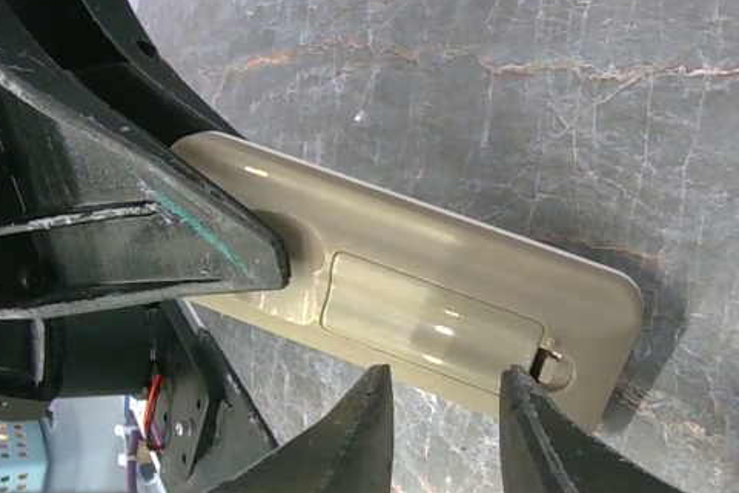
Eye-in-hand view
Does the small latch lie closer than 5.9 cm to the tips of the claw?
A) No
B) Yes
B
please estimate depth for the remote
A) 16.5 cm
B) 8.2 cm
A
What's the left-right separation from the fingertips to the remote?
left by 0.7 cm
